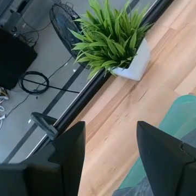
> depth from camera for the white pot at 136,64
About 30.9 cm
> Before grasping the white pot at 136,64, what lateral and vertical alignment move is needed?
5.9 cm to the right, 0.9 cm up
